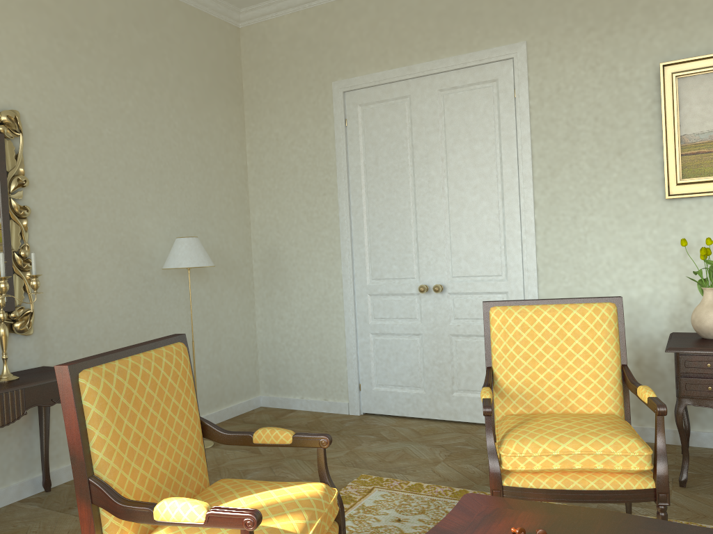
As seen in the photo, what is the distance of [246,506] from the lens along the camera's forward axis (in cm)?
194

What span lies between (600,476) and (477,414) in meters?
2.28

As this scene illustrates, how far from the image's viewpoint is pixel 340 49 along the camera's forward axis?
5160 millimetres

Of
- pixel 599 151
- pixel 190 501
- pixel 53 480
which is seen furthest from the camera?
pixel 599 151

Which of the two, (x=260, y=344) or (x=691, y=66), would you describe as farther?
(x=260, y=344)

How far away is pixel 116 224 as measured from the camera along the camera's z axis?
14.4ft

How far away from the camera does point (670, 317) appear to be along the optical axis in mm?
4052

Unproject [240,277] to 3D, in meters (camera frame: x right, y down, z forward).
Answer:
(-1.04, 0.10, 5.54)

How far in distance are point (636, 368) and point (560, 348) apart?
1521 millimetres

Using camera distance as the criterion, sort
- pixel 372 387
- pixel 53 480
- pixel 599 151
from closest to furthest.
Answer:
1. pixel 53 480
2. pixel 599 151
3. pixel 372 387

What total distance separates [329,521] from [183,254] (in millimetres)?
2780

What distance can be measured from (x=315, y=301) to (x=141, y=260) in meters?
1.52

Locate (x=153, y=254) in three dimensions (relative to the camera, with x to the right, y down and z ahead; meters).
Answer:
(-1.54, -0.09, 4.67)

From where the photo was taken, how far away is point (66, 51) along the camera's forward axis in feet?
13.4

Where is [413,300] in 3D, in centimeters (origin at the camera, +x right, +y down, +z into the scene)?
(46, 27, 495)

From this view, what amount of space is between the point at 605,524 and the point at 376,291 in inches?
131

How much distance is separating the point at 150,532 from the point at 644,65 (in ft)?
13.0

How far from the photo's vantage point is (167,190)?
15.8 feet

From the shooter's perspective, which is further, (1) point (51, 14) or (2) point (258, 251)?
(2) point (258, 251)

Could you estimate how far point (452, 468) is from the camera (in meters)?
3.82

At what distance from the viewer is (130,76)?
4538 millimetres

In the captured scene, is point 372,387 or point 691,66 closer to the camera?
point 691,66

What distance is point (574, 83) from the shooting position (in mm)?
4276
